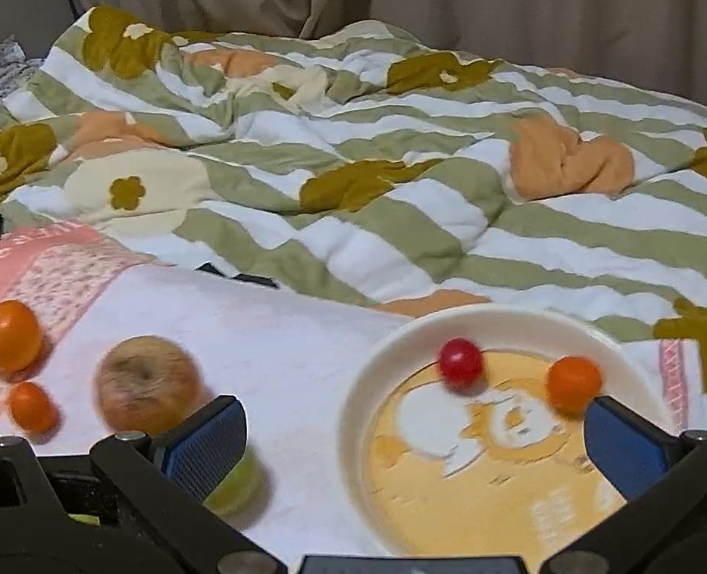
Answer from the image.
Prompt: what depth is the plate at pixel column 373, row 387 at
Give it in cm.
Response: 34.6 centimeters.

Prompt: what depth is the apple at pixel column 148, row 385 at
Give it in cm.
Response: 31.6 centimeters.

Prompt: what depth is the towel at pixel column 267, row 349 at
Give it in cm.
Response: 40.4 centimeters.

